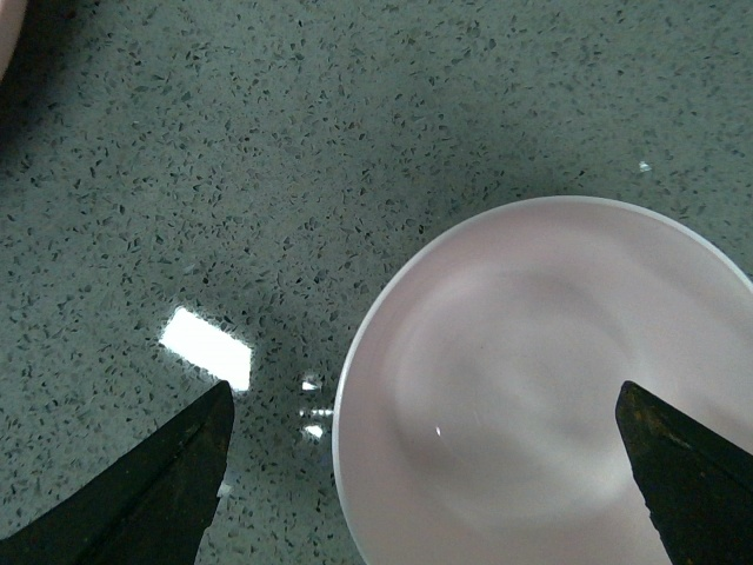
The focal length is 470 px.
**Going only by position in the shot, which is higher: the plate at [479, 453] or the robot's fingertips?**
The robot's fingertips

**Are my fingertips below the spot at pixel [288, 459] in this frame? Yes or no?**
No

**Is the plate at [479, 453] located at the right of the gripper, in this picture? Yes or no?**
Yes

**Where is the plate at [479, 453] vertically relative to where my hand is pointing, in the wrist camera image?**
Down 5.5 centimetres

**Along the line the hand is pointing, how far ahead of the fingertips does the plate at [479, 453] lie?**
3.0 centimetres

